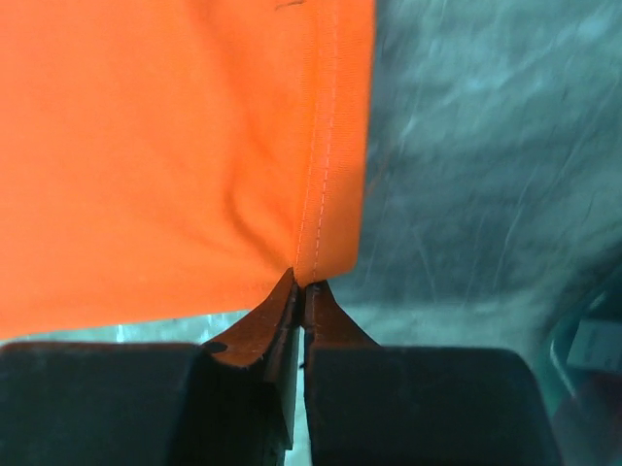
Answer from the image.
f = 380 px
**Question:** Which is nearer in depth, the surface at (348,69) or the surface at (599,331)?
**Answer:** Out of the surface at (348,69) and the surface at (599,331), closest to the camera is the surface at (348,69).

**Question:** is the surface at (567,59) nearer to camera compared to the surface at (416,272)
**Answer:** yes

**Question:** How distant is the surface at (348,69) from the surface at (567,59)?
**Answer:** The vector from the surface at (567,59) to the surface at (348,69) has a length of 68 millimetres.

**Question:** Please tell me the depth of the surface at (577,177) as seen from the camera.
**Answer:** The surface at (577,177) lies at roughly 132 millimetres from the camera.

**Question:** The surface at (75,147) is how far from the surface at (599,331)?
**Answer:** In the real scene, the surface at (599,331) and the surface at (75,147) are separated by 211 millimetres, point to point.

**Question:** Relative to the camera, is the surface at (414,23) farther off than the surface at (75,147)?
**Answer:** no

